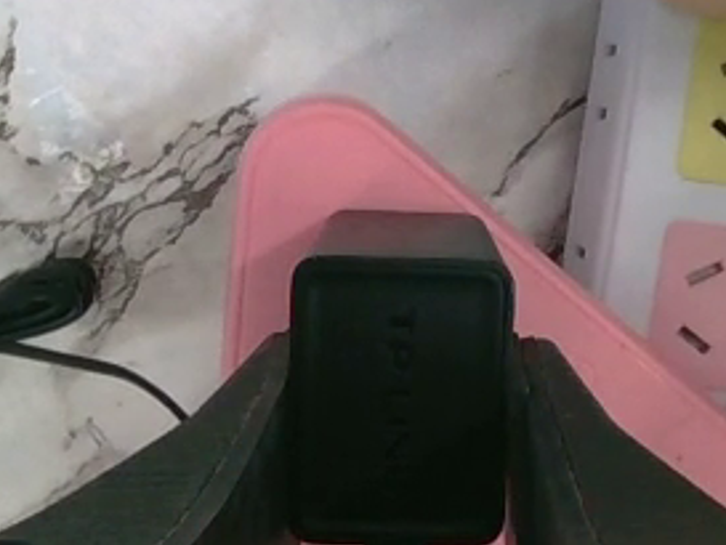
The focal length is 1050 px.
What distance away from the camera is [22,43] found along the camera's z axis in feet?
0.698

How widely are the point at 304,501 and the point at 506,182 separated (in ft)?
0.379

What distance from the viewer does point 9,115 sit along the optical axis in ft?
0.705

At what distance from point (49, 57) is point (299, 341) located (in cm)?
11.6

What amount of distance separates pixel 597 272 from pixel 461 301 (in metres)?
0.089

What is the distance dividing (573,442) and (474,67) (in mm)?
134

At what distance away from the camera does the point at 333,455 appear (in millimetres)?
127

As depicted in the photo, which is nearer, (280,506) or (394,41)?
(280,506)

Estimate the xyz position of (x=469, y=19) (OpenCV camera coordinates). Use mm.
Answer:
(23, -54, 219)

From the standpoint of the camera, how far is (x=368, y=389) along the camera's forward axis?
0.126 m

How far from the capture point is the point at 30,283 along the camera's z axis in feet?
0.716

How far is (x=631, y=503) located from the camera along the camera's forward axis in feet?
0.284

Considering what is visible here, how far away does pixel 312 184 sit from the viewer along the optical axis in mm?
170

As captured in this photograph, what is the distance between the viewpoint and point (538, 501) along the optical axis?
0.100 m

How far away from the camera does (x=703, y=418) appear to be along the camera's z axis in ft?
0.581

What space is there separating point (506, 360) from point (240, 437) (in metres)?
0.035

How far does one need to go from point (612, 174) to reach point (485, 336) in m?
0.087

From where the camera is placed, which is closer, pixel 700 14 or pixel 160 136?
pixel 700 14

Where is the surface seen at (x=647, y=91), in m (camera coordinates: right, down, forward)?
(0.055, -0.035, 0.195)

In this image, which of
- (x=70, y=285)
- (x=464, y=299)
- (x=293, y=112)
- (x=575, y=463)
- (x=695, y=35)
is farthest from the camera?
(x=70, y=285)

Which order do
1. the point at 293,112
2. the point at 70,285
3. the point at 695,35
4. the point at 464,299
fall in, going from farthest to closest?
the point at 70,285 > the point at 695,35 > the point at 293,112 > the point at 464,299

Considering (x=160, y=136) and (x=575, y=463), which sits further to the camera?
(x=160, y=136)

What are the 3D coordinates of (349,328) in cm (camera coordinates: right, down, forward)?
(-0.1, 0.7, 12.5)
